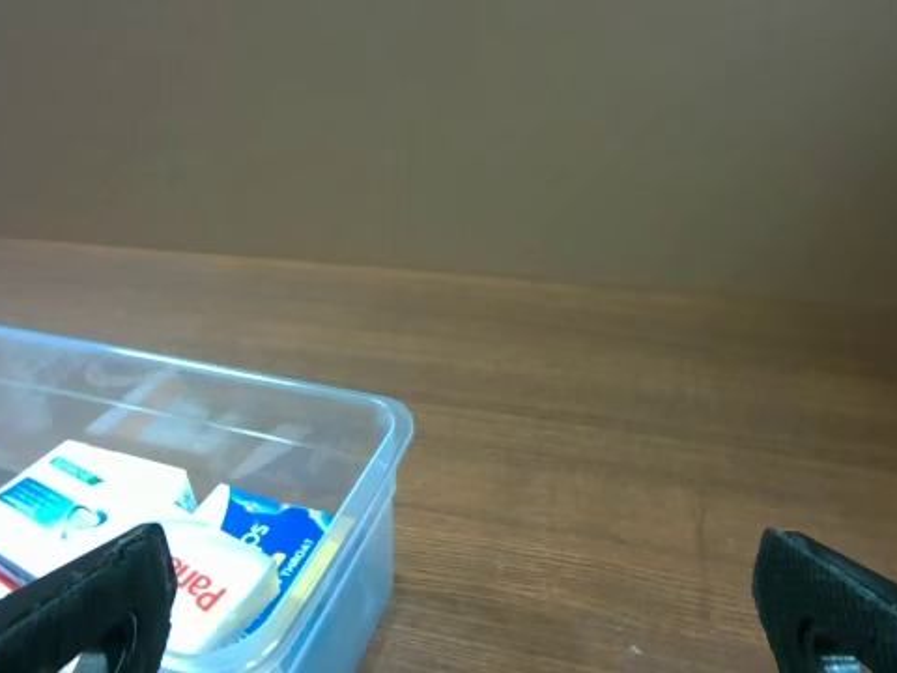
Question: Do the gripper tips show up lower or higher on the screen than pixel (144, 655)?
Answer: higher

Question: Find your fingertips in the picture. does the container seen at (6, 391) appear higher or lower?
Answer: higher

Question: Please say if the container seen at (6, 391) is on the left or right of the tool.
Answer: left

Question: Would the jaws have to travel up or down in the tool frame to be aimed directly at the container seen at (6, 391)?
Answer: down

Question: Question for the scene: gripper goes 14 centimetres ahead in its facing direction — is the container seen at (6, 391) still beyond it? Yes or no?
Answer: yes

